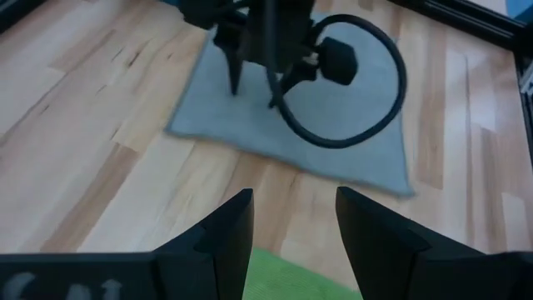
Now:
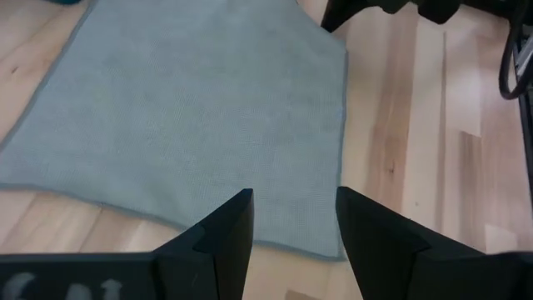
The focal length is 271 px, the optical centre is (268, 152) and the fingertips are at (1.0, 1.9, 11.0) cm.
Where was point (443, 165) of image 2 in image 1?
[470, 152]
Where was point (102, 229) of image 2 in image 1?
[242, 169]
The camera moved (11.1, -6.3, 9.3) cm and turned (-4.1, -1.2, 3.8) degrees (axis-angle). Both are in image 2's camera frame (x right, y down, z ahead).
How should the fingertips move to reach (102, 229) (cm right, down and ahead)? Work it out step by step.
Same point in image 1: (242, 169)
Lens distortion: small
Without the rotation = (242, 169) rotated by (4.1, 1.2, -3.8) degrees = (248, 151)
Parallax in x = 248 − 102 = 146 px
Pixels from centre = 248 − 268 = -20 px
Depth = (focal length × move right − pixels from centre × move ahead) / parallax = (271 × 11.1 − (-20) × 9.3) / 146 = (3008.1 − (-186)) / 146 = 3194.1 / 146 = 21.9 cm
Right of the camera ≈ -13.7 cm
Down from the camera ≈ 6.3 cm
Offset = (right, down, depth) − fingertips = (-13.7, 6.3, 21.9) − (1.0, 1.9, 11.0) = (-14.7, 4.4, 10.9) cm
Is that point where the fingertips would close? no
